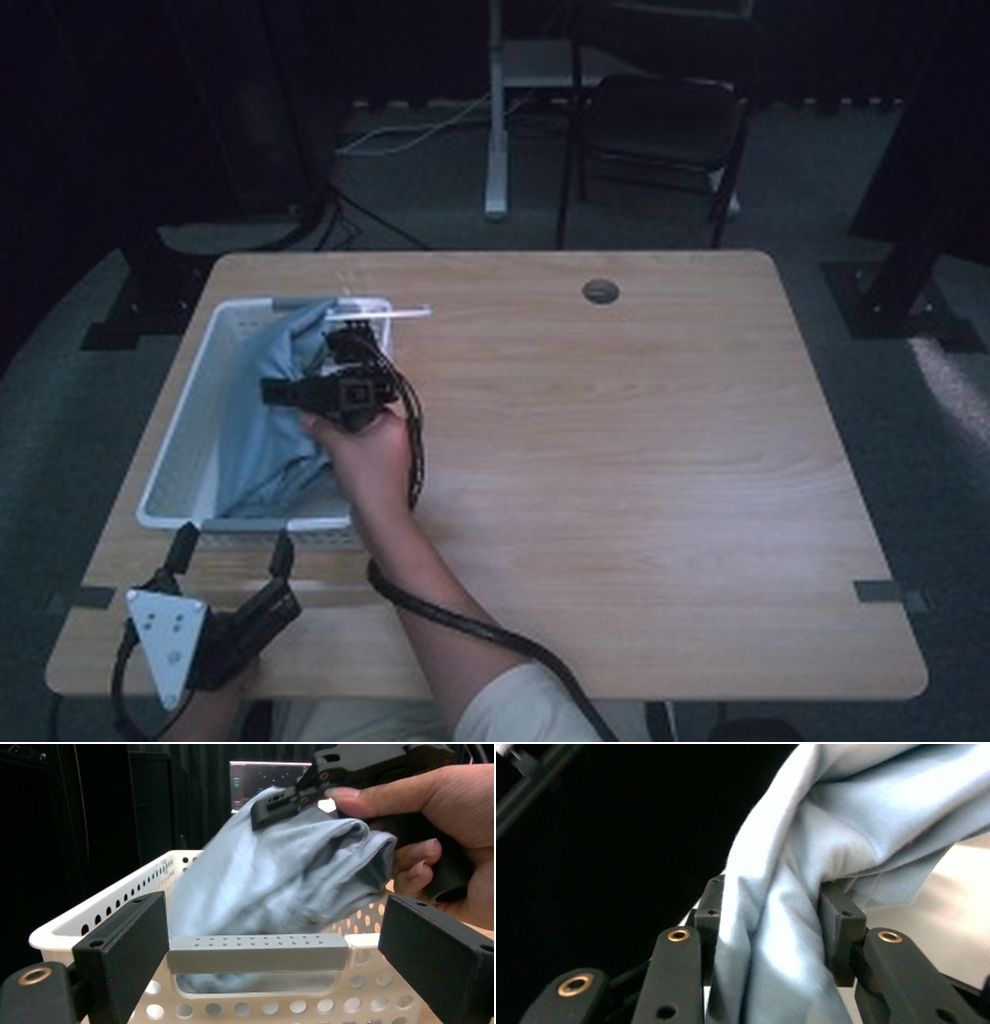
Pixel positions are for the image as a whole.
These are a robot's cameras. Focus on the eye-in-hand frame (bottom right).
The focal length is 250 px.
Q1. Compared with the surface at (x=718, y=911), is the surface at (x=580, y=783) farther from the camera?
A1. yes

Q2. Compared with the surface at (x=818, y=800), is the cloth at (x=776, y=941) farther from the camera?
A2. no

Q3. Compared with the surface at (x=774, y=919), is the surface at (x=973, y=934) farther from the camera?
A3. yes

Q4. How far into the scene is the surface at (x=784, y=917), counting from the camera? (Unit: inches)
A4. approx. 2.9 inches

Q5. How much distance separates the camera from the surface at (x=854, y=955)? (Unit: inches)
A5. approx. 2.9 inches

